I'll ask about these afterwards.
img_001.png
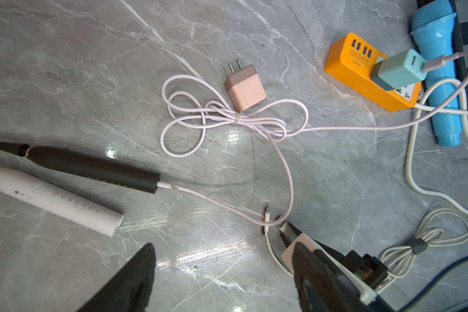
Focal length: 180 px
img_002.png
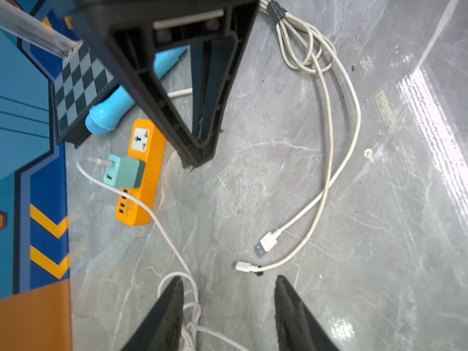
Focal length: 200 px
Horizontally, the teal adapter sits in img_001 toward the right.
